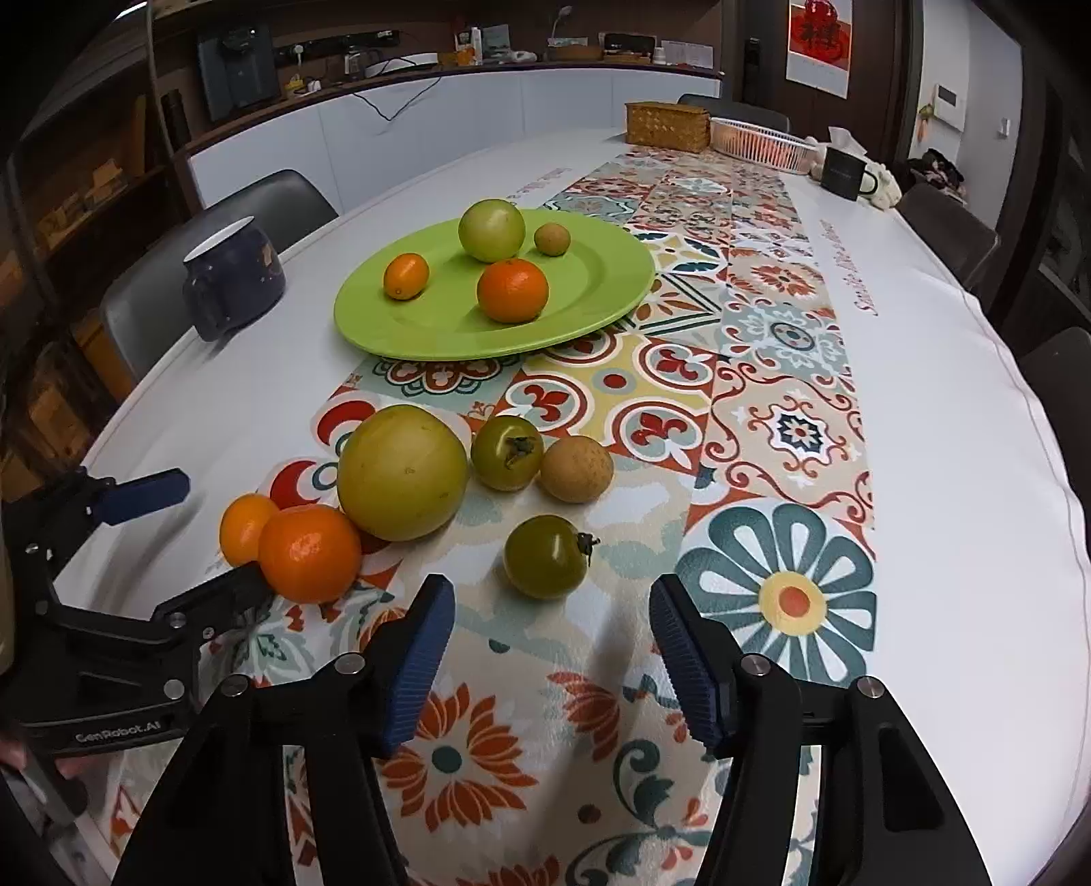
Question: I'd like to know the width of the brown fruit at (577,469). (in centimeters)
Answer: Best guess: 2.6 cm.

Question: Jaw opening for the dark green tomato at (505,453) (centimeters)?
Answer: 2.7 cm

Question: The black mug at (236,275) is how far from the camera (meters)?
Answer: Close to 0.251 m.

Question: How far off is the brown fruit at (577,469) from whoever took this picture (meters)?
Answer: The brown fruit at (577,469) sits about 0.152 m away.

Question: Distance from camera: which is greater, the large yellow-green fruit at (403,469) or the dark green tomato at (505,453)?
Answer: That would be the dark green tomato.

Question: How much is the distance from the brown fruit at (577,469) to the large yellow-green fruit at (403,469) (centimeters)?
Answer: That's roughly 6.1 cm.

